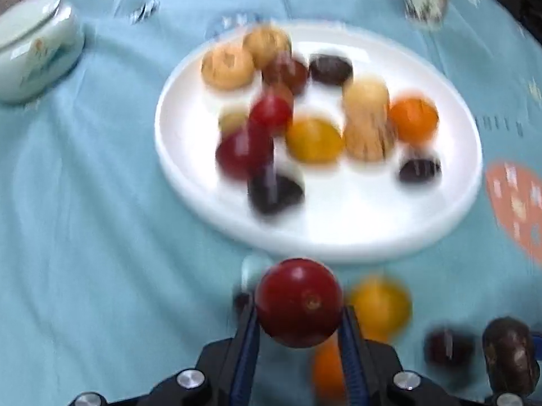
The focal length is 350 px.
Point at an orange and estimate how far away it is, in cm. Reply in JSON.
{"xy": [414, 115], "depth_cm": 24.5}
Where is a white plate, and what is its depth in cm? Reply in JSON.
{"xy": [358, 213], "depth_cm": 23.2}
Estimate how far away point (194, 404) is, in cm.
7.0
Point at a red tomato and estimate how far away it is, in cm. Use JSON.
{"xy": [298, 297], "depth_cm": 10.5}
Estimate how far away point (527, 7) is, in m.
0.829
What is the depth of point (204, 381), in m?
0.076
